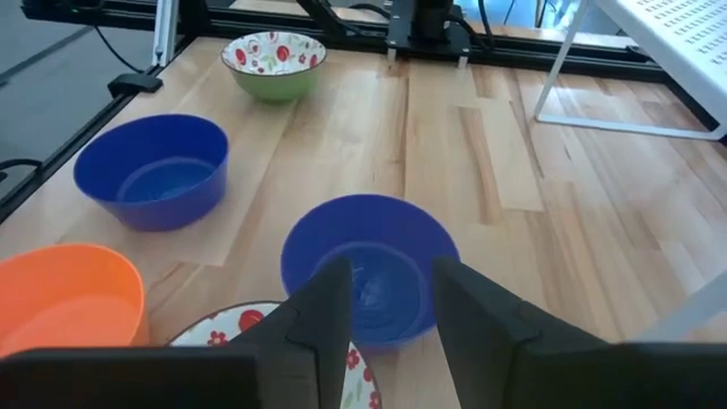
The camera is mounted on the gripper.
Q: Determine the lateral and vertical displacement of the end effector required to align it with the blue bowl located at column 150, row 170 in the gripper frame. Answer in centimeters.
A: Left: 21.4 cm, down: 3.5 cm.
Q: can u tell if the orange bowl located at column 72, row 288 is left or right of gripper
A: Left.
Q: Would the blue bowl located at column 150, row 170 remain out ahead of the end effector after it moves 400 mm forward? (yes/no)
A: No.
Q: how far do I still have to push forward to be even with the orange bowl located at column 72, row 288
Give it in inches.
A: ~4.7 in.
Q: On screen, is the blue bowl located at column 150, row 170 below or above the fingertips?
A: Above.
